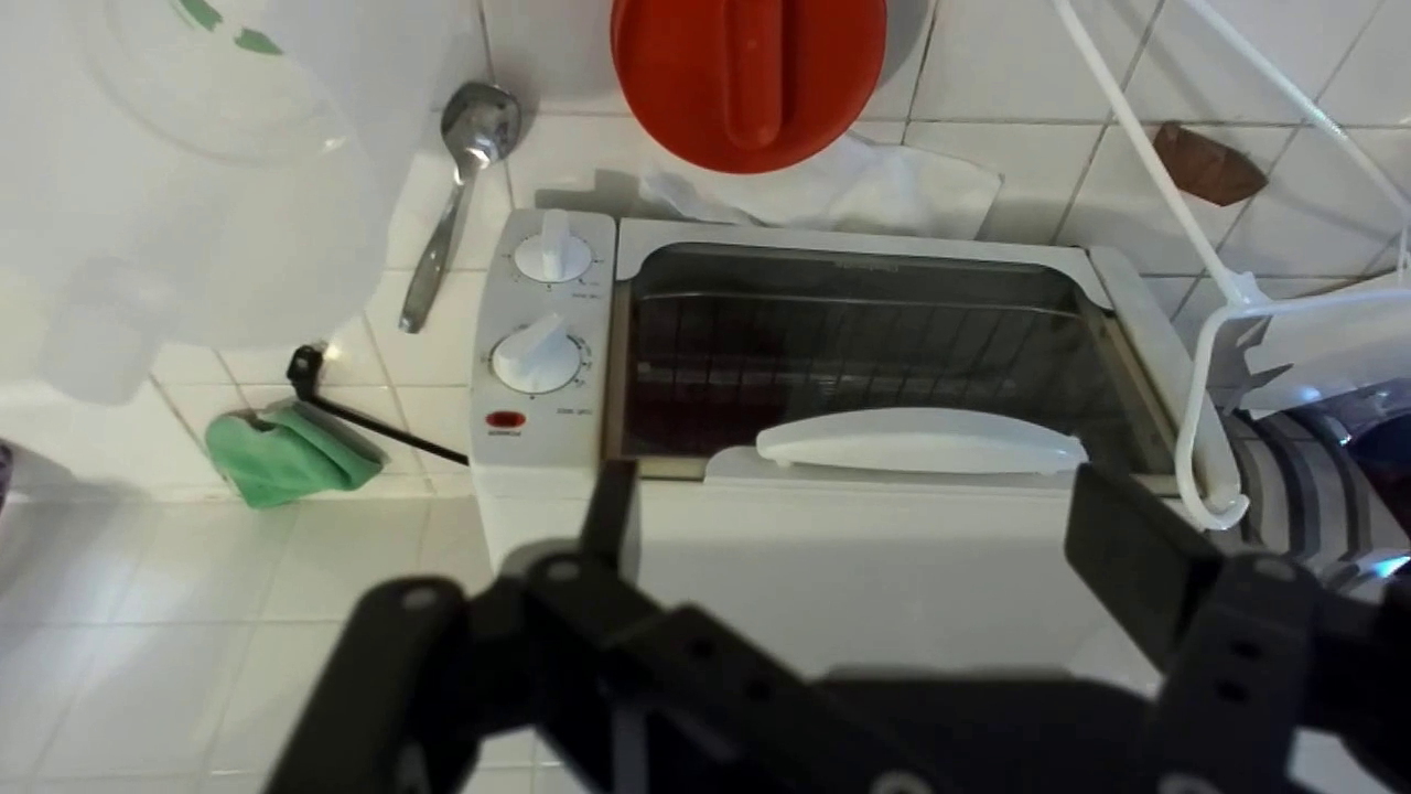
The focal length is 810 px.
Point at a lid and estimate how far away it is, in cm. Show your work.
Pixel: (746, 73)
Edge pixels: (623, 86), (874, 86)
Size in pixels = 874 - 623 = 251 px
Real size ≈ 11.2 cm
Depth = focal length * real size / size in pixels = 810 * 11.2 / 251 = 36.1 cm
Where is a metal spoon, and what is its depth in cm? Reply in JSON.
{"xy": [477, 119], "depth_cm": 41.1}
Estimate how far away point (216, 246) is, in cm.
29.2
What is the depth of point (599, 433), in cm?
35.8
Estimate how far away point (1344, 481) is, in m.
0.592
